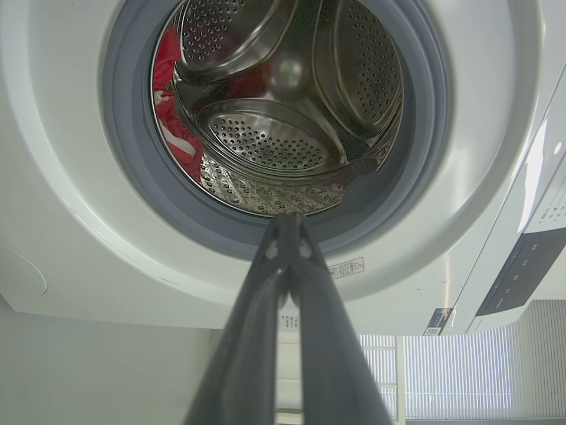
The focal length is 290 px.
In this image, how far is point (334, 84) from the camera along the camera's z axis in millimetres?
610

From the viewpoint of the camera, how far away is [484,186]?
297 millimetres

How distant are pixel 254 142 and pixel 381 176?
0.42 m

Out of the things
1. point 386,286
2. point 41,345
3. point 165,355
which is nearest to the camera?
point 386,286

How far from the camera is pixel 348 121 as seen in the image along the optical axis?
65.1 centimetres

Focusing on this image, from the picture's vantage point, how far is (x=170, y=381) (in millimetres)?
1162

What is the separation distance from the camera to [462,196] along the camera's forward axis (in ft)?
1.02

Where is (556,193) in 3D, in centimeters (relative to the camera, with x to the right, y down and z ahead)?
(29.9, -2.0, 29.6)

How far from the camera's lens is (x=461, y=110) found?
26.6cm

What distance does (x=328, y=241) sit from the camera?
365 mm

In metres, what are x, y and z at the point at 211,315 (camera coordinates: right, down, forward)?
(-0.106, 0.154, 0.440)

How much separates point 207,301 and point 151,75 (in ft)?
1.01

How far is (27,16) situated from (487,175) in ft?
1.52

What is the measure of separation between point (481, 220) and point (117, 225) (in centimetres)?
44.1

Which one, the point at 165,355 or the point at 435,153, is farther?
the point at 165,355

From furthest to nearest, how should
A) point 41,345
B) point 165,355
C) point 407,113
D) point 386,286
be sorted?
point 165,355
point 41,345
point 386,286
point 407,113

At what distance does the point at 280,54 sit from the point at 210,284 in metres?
0.48

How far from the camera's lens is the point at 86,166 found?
1.101ft

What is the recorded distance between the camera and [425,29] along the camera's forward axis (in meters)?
0.23

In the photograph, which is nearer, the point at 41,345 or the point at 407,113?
the point at 407,113

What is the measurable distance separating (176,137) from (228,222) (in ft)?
0.61

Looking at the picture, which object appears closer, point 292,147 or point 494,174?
point 494,174

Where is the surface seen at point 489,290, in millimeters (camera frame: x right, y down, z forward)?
(280, 106, 381)
